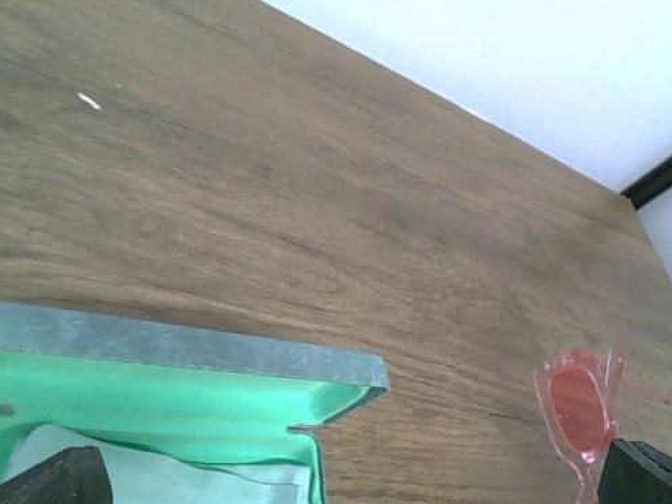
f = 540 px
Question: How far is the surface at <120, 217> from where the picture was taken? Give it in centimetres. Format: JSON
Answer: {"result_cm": 31.1}

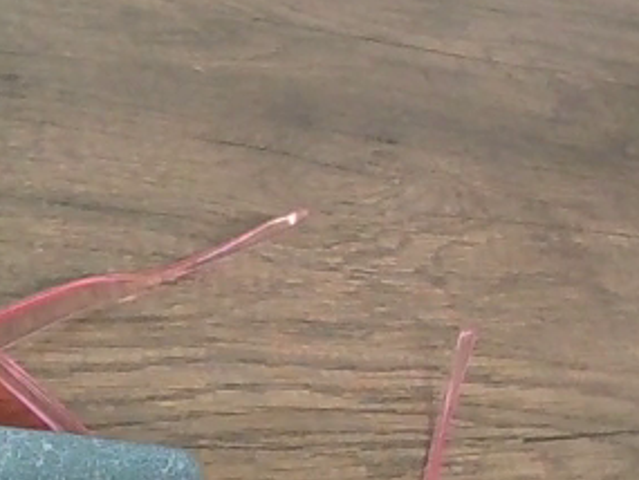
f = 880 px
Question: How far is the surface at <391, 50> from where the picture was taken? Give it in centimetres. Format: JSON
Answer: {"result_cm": 47.0}

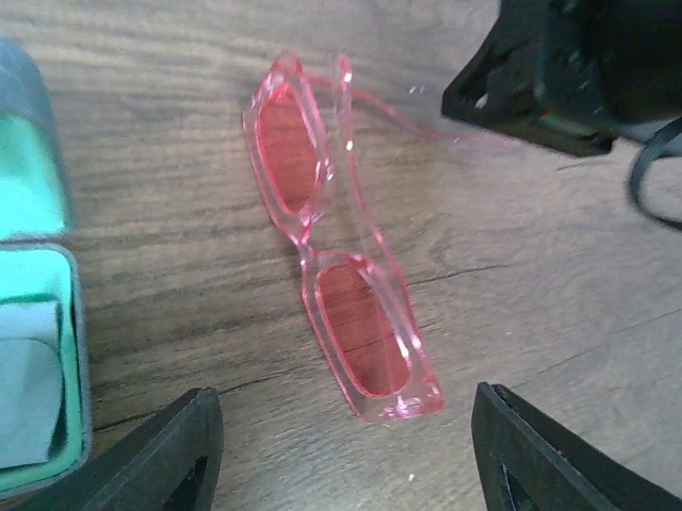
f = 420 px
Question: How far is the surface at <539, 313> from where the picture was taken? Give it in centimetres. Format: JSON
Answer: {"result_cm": 22.8}

